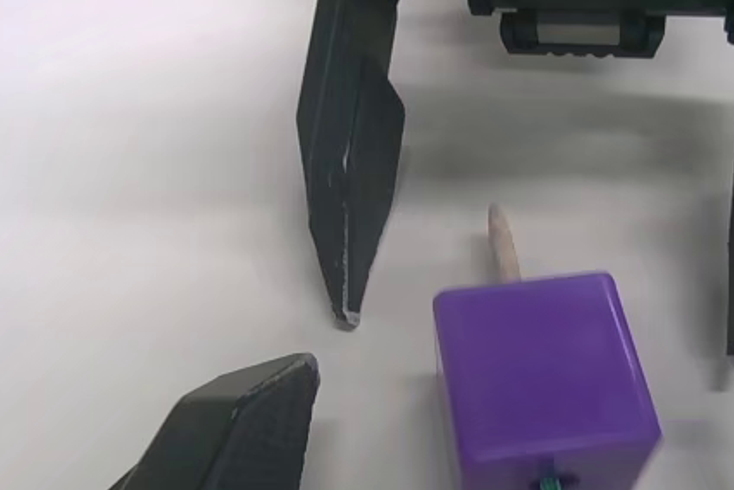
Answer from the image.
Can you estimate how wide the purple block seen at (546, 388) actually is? 28 mm, roughly.
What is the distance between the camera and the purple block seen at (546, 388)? Looks like 97 mm.
